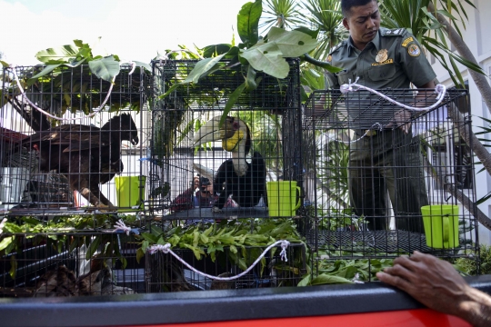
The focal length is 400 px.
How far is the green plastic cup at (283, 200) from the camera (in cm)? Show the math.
Edge pixels: (283, 180), (283, 216)
Real span ≈ 23.0 cm
Span in the image = 216 - 180 = 36 px
Depth = focal length × real span / span in the image = 400 × 23.0 / 36 = 255.6 cm
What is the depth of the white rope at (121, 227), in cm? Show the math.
Edge pixels: (114, 225), (130, 231)
Real span ≈ 11.3 cm
Span in the image = √((130 - 114)² + (231 - 225)²) = 17 px
Depth = focal length × real span / span in the image = 400 × 11.3 / 17 = 265.9 cm
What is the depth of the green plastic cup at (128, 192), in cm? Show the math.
Edge pixels: (129, 175), (129, 209)
Real span ≈ 22.4 cm
Span in the image = 209 - 175 = 34 px
Depth = focal length × real span / span in the image = 400 × 22.4 / 34 = 263.5 cm
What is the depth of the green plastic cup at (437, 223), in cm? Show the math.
Edge pixels: (439, 204), (439, 248)
Real span ≈ 23.7 cm
Span in the image = 248 - 204 = 44 px
Depth = focal length × real span / span in the image = 400 × 23.7 / 44 = 215.5 cm
